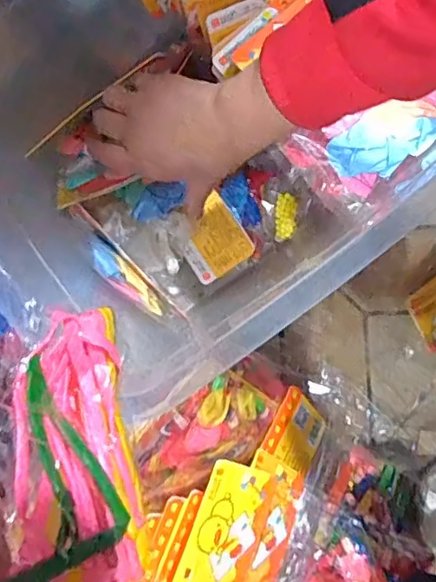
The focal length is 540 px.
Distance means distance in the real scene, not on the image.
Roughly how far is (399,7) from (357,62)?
41 mm

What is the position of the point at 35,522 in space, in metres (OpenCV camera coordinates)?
(-0.073, 0.089, 0.255)

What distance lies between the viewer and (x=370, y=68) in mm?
259

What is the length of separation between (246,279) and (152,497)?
7.45 inches

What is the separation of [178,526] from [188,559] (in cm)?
3.0

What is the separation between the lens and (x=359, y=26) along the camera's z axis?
0.242 m

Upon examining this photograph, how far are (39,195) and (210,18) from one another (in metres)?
0.201

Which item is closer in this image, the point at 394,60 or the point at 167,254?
the point at 394,60

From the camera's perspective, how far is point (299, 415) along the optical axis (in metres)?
0.504

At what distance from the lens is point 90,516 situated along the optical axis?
0.913ft

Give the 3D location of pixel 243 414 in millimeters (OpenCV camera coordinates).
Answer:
(22, 90, 466)

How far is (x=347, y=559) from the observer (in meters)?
0.456

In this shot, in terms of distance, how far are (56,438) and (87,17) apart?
317 mm

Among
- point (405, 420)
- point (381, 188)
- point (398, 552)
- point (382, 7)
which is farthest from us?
point (405, 420)

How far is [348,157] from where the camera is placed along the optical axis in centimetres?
41.9

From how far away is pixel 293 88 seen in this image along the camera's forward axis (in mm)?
294

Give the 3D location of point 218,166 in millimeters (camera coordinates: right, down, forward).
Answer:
(1, -92, 381)

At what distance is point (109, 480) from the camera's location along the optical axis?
29.5 cm

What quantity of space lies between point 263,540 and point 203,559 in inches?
2.18

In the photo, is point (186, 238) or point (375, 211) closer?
point (375, 211)

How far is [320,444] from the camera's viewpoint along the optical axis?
52.7 cm

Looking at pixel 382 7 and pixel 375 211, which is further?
pixel 375 211

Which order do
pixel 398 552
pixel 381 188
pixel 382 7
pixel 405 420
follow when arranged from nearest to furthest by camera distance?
1. pixel 382 7
2. pixel 381 188
3. pixel 398 552
4. pixel 405 420
